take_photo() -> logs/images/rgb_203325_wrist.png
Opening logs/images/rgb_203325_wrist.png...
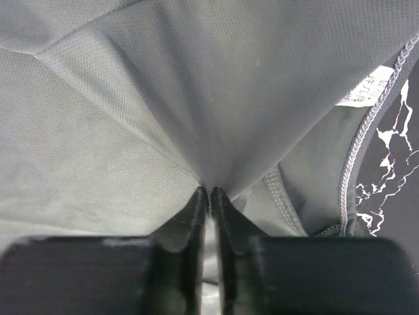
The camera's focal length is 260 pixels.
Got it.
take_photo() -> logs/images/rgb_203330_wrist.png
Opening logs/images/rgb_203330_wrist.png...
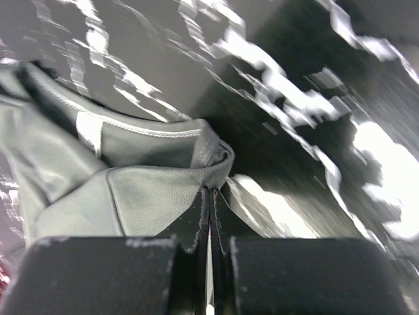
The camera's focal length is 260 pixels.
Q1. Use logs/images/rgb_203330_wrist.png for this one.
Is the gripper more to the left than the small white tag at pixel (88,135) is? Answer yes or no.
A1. no

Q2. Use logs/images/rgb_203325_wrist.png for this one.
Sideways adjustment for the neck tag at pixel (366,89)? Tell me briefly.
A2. It's 8.5 cm to the right.

